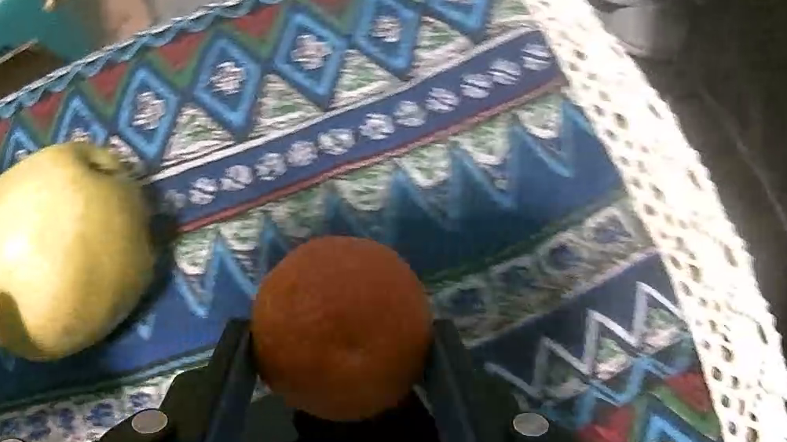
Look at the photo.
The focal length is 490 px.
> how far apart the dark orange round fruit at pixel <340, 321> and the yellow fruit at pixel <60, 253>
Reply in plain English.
Roughly 91 mm.
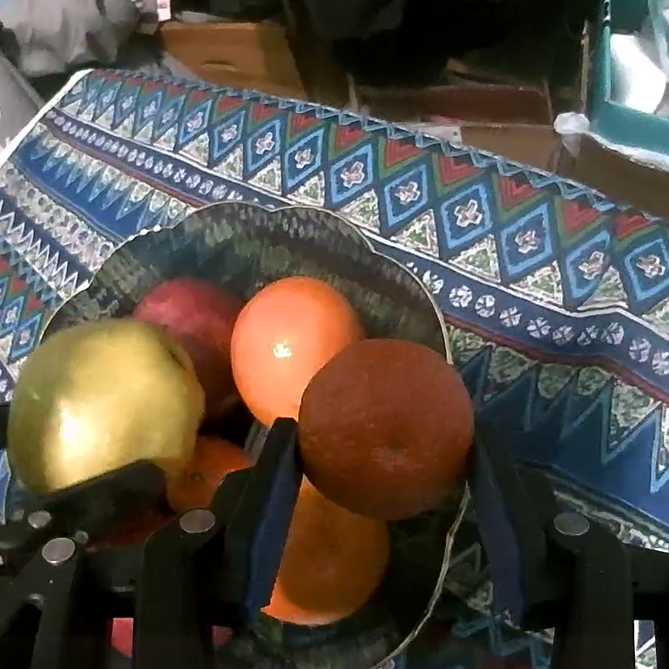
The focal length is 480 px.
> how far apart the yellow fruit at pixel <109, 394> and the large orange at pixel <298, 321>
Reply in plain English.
Roughly 78 mm.
